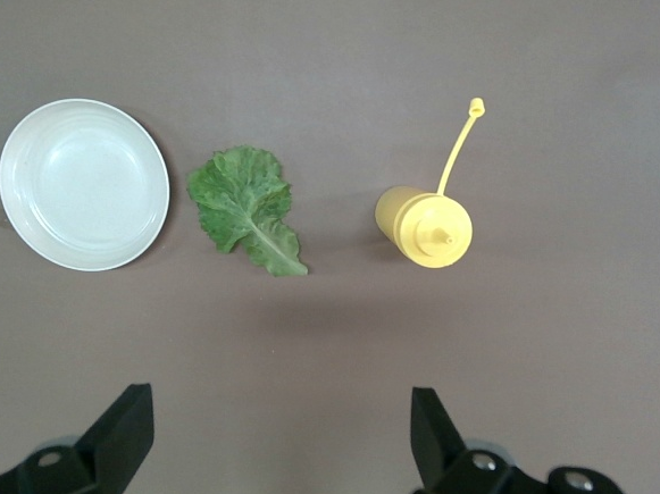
Turn the picture a quarter turn clockwise: would the lettuce be below or above the bottle at <426, 226>?

Above

In this frame rotated by 180 degrees, is the lettuce to the right or left of the bottle at <426, 226>?

Right

